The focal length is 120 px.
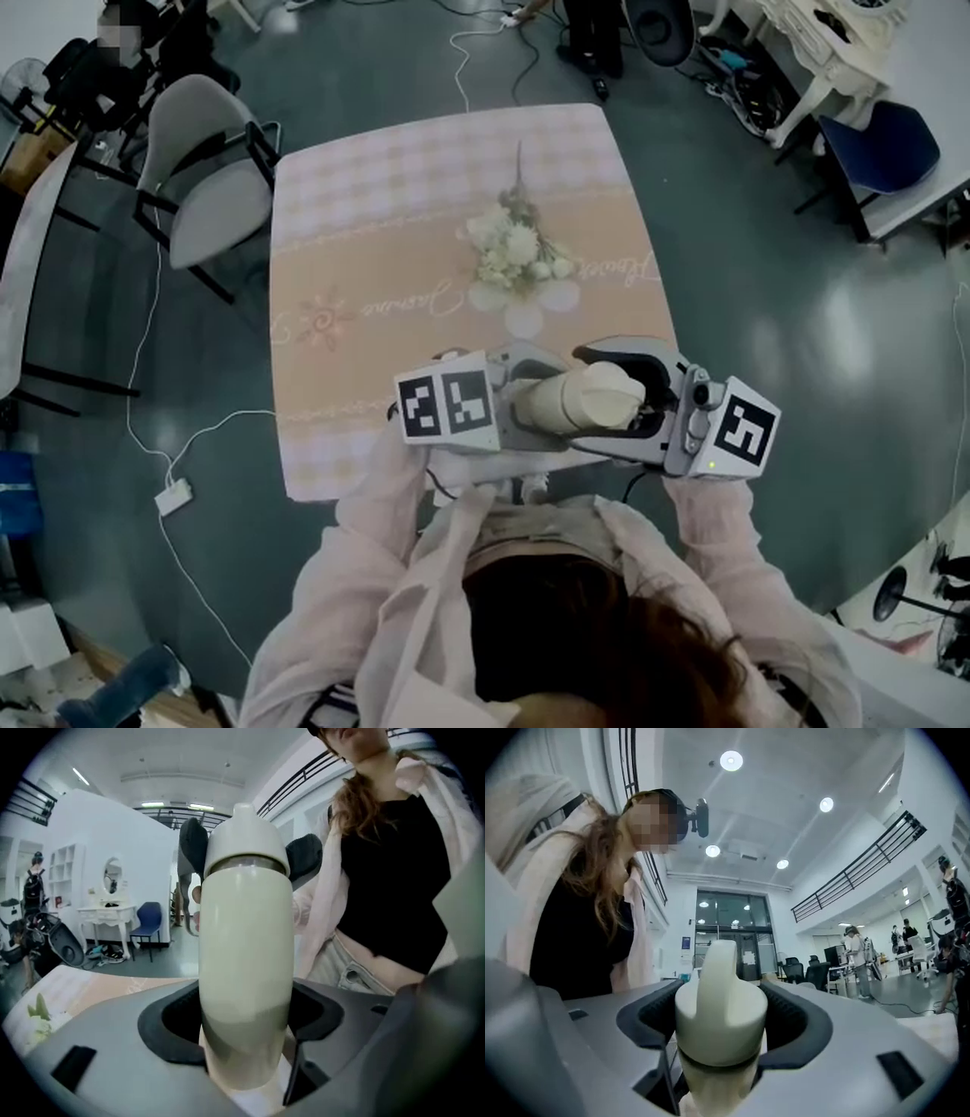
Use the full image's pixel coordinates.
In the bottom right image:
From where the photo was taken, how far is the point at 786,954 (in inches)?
199.54

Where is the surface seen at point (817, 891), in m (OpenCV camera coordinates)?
(3.806, -1.277, 4.381)

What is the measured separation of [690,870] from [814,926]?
6.252 meters

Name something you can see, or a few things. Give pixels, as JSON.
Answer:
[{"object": "lid", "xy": [720, 1010]}]

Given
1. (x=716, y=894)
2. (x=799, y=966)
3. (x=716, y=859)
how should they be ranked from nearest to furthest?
(x=799, y=966)
(x=716, y=859)
(x=716, y=894)

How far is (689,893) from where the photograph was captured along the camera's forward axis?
522.0cm

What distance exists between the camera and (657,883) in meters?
4.053

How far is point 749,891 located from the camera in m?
5.887

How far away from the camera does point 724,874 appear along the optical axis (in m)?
5.687

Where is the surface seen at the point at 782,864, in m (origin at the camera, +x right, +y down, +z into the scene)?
(2.426, -2.534, 4.771)

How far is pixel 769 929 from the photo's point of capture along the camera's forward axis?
5.635m

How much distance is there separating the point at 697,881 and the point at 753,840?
302.1 cm

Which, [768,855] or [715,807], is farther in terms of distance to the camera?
[768,855]

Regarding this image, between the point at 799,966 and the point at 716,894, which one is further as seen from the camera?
the point at 716,894

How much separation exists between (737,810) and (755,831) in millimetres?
1020

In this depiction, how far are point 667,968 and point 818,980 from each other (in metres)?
4.401

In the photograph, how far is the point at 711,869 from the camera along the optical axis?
5403 millimetres

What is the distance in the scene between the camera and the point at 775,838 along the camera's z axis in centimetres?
405.7
